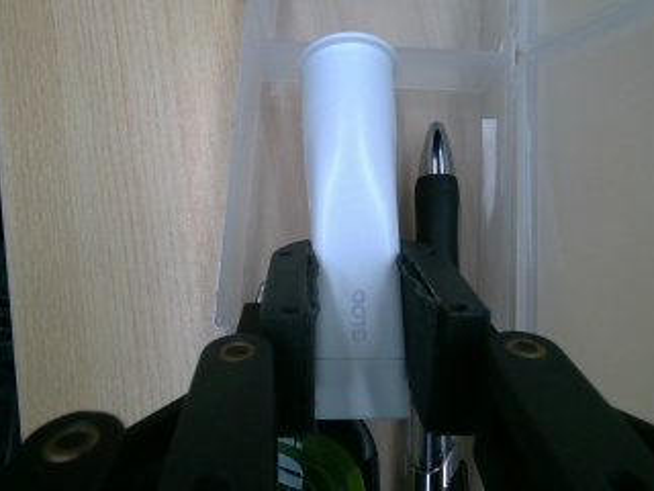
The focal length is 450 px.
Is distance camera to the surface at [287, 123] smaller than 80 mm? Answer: No.
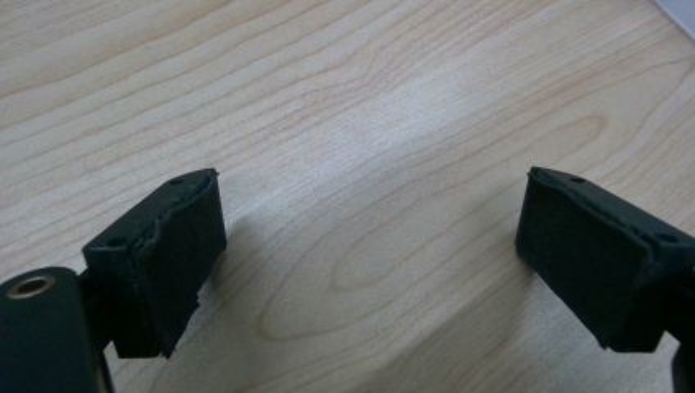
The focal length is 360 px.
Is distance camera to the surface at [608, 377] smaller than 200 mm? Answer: Yes.
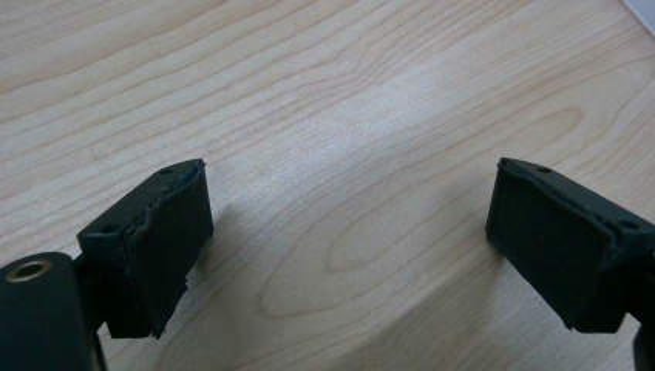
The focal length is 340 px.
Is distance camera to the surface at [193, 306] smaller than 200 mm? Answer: Yes.
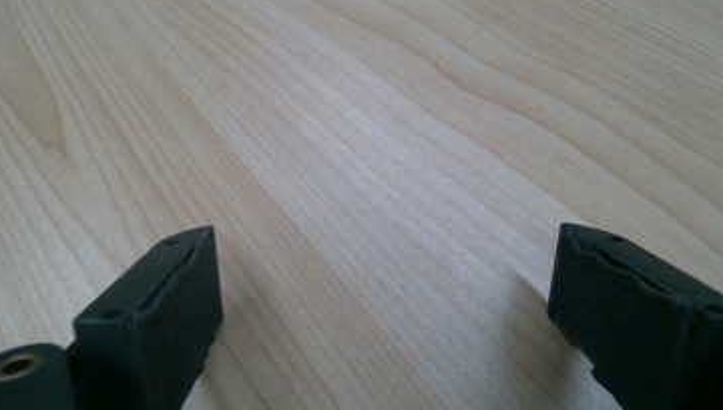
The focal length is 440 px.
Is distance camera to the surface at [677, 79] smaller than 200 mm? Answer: Yes.
